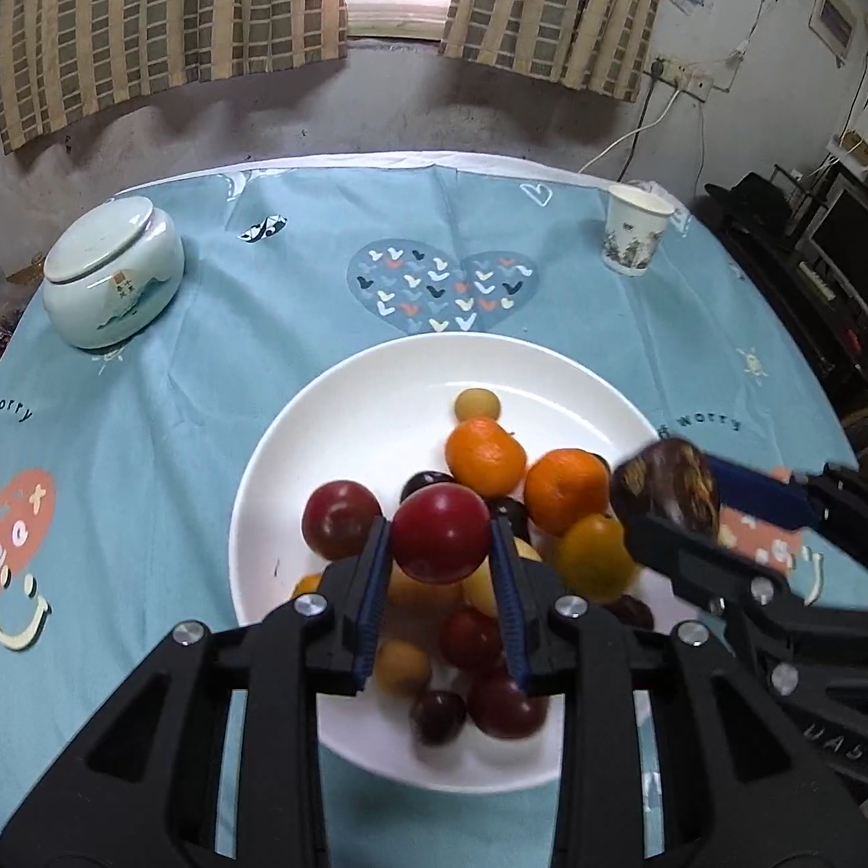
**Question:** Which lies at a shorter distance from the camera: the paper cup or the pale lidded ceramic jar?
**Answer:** the pale lidded ceramic jar

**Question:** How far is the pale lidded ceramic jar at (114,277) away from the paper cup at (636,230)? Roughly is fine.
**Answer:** 18 inches

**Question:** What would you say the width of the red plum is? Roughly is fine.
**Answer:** 1 inch

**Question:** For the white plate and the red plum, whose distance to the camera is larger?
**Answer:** the white plate

